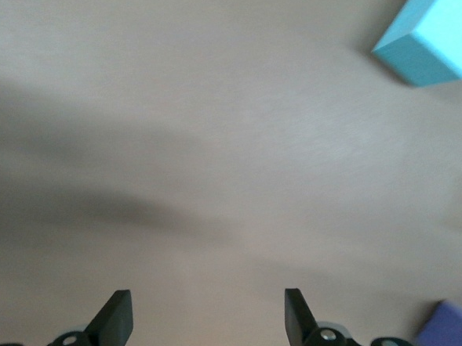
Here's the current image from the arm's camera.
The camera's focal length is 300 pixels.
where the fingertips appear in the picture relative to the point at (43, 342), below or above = above
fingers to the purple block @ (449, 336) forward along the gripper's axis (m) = 0.14
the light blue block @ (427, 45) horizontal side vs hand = right
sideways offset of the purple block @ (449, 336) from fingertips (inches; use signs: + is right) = 10
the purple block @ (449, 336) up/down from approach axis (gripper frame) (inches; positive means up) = -5
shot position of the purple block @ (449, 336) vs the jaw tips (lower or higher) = lower
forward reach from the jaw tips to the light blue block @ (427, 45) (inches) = 4
